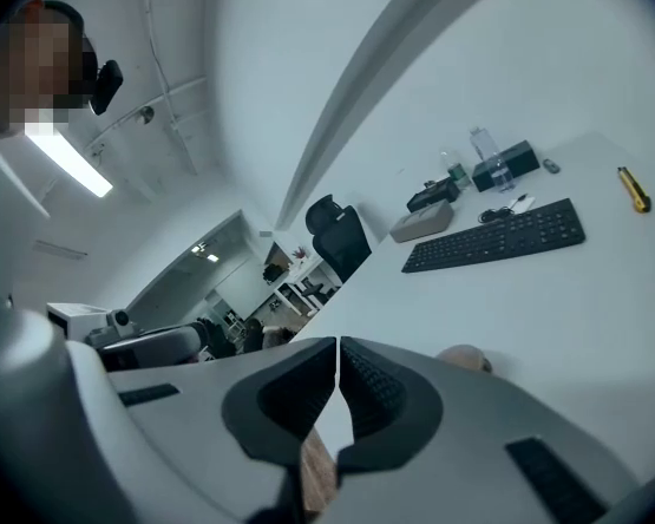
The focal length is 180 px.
Along the viewing direction, how far away is the spot at pixel (414, 169) (cm)? Round it.
79
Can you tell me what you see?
I see my grey and black gripper in front of a white desk holding a black keyboard, a clear bottle, some boxes and a yellow and black tool, with an office chair and more of a white-walled room beyond.
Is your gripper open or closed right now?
Closed, or very nearly so
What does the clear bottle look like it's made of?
Clear plastic
The spot at pixel (430, 93) or the case seen at (467, 359), farther from camera?
spot at pixel (430, 93)
Distance from the spot at pixel (430, 93) to the spot at pixel (224, 277) (cm)? Round it.
478
